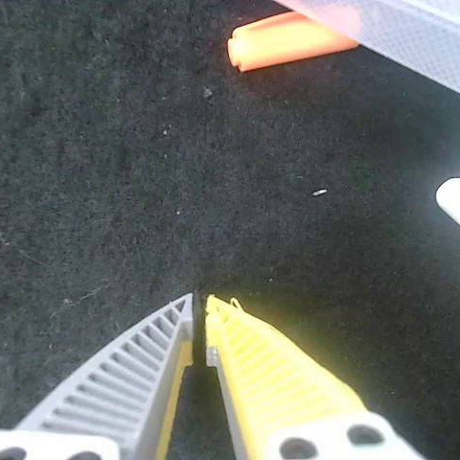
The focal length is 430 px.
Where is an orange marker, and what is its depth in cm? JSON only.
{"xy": [288, 41], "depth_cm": 14.2}
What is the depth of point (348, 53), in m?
0.147
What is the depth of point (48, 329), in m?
0.138
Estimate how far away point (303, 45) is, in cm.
14.3
